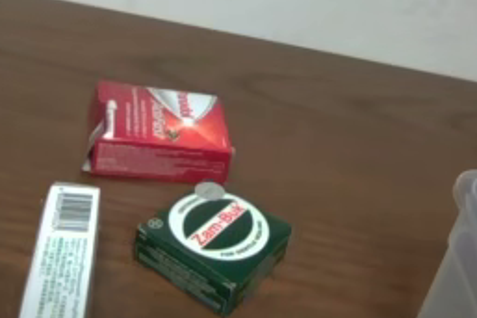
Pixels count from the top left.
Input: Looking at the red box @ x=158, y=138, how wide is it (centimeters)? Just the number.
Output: 8.8
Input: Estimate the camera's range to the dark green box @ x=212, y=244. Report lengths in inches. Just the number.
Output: 12.6
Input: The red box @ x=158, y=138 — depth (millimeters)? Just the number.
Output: 378
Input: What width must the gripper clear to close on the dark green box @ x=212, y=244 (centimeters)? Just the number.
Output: 6.5
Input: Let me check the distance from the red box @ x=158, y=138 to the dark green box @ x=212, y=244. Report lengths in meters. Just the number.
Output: 0.090
